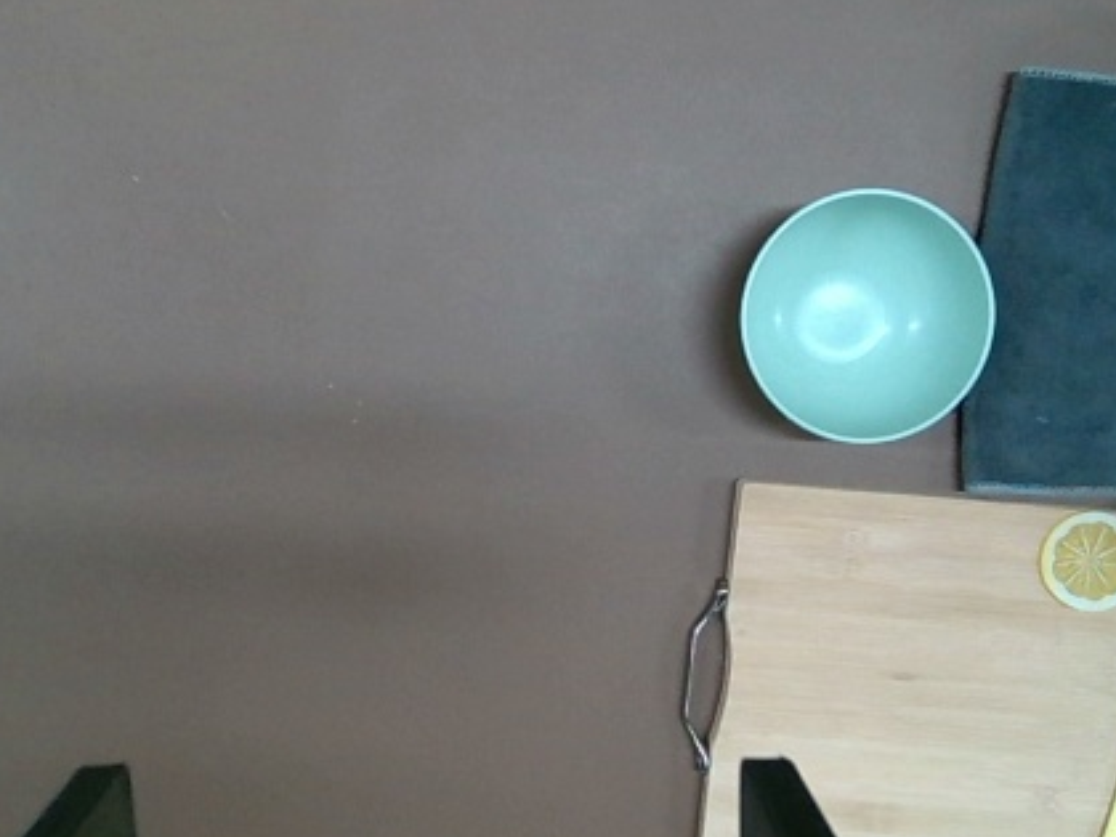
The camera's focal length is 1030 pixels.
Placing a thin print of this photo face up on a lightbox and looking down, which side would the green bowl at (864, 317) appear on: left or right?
Right

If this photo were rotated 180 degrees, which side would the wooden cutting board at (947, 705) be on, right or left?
Left

